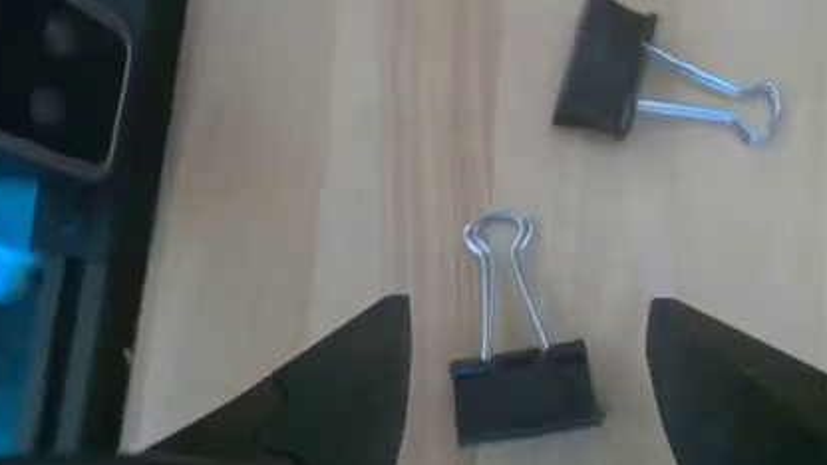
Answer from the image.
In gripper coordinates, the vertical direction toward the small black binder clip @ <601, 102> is up.
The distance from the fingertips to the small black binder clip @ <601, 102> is 0.074 m.
